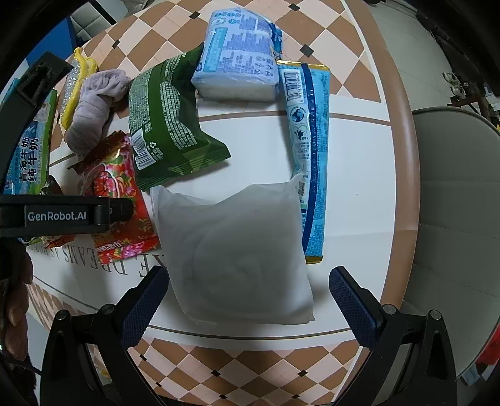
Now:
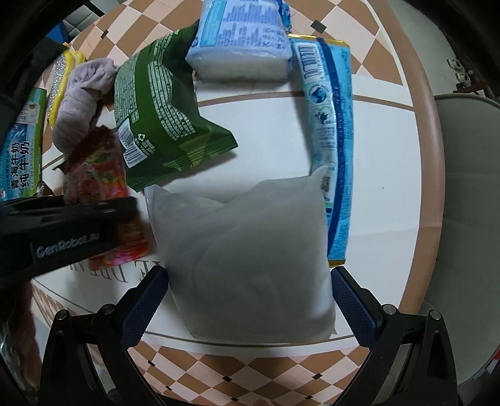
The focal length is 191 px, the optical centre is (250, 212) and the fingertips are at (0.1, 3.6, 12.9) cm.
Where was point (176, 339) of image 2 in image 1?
[168, 331]
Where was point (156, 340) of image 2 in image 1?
[149, 333]
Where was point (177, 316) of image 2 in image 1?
[171, 306]
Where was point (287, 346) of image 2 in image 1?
[272, 339]
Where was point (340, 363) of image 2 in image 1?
[324, 360]
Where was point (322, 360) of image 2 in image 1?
[306, 355]
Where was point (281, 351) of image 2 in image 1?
[266, 344]
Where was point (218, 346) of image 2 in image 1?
[207, 337]
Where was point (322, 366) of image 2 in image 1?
[306, 362]
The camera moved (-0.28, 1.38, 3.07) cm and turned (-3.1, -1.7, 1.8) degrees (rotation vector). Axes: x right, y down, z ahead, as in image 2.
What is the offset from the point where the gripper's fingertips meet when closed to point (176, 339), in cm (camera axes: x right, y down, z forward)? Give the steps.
In image 1: (168, 331)
Lens distortion: too large to triangulate
Depth ≈ 13.1 cm
Right of the camera ≈ -6.4 cm
Down from the camera ≈ 11.1 cm
From the fingertips = (right, down, depth) − fingertips = (-6.4, 11.1, 13.1) − (0.1, 3.6, 12.9) = (-6.5, 7.5, 0.2) cm
Would the fingertips close on that exact spot? no
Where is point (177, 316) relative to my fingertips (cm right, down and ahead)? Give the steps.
In image 1: (171, 306)
Lens distortion: too large to triangulate
Depth ≈ 12.5 cm
Right of the camera ≈ -5.7 cm
Down from the camera ≈ 8.0 cm
From the fingertips = (right, down, depth) − fingertips = (-5.7, 8.0, 12.5) − (0.1, 3.6, 12.9) = (-5.8, 4.4, -0.4) cm
Would the fingertips close on that exact spot? no
